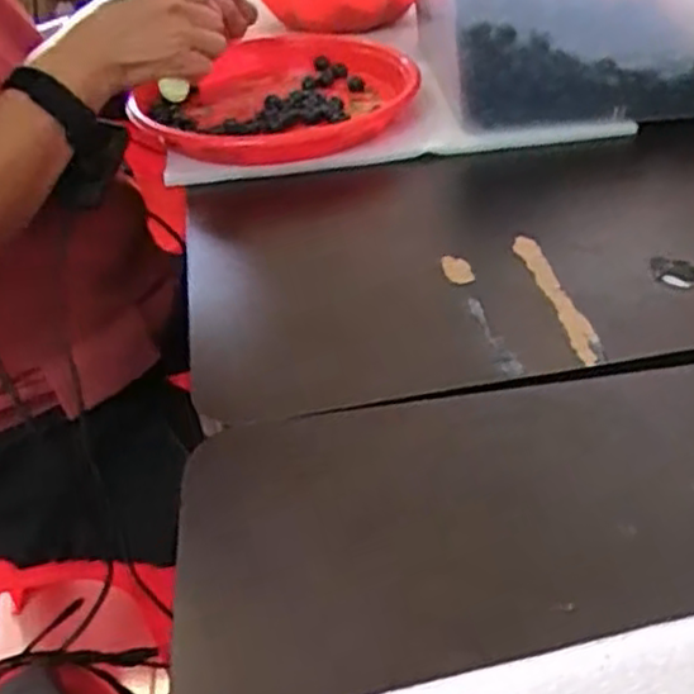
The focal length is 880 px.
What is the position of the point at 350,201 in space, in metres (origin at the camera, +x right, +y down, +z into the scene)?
(0.003, -0.110, 0.661)

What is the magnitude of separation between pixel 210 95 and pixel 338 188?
0.616 feet

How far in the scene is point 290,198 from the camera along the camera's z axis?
0.673 meters

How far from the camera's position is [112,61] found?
2.007 feet

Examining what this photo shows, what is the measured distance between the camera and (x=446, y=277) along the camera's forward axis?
54.7cm

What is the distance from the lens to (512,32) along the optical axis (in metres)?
0.625

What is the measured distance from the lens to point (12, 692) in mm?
741

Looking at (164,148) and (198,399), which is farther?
(164,148)

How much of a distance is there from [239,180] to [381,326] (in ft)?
0.758

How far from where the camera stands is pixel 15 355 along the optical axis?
2.234ft

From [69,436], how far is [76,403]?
0.125ft

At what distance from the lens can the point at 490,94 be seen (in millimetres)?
660

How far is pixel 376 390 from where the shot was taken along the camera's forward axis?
0.462 metres

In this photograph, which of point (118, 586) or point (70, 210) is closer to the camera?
point (70, 210)

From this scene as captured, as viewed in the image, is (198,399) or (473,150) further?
(473,150)

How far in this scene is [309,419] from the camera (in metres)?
0.454

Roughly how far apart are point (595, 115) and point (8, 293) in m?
0.467

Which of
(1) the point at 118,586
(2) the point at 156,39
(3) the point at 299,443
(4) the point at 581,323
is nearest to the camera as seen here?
(3) the point at 299,443

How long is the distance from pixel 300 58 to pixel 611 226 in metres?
0.371

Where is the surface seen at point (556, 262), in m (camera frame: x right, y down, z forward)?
(0.135, -0.054, 0.557)

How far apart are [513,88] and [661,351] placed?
27.2 centimetres

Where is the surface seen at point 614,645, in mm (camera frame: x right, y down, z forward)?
(100, 111, 324)

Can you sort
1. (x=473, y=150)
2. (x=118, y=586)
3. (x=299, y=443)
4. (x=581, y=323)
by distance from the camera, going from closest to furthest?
(x=299, y=443) → (x=581, y=323) → (x=473, y=150) → (x=118, y=586)
